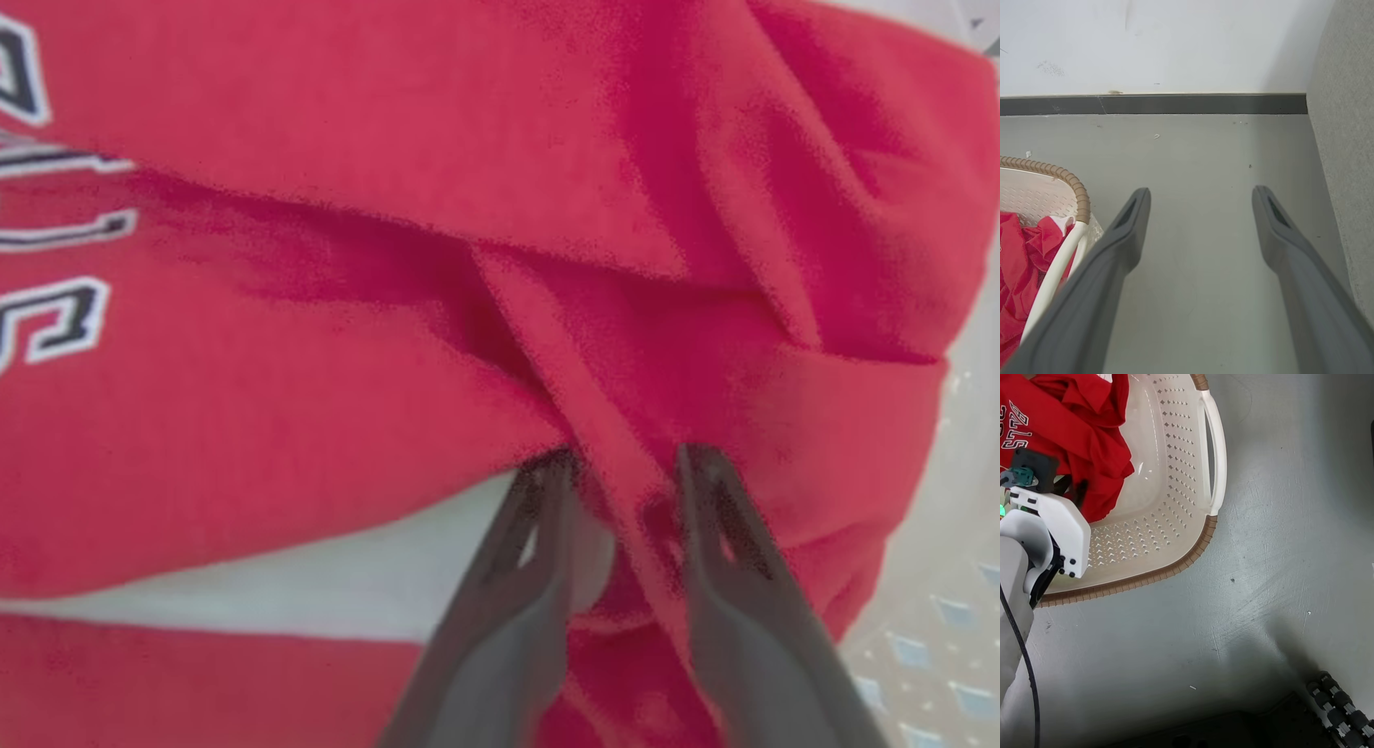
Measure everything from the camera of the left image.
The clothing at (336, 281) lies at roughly 11 cm from the camera.
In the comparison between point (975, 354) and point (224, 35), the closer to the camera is point (224, 35).
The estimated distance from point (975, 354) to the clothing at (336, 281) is 13 cm.
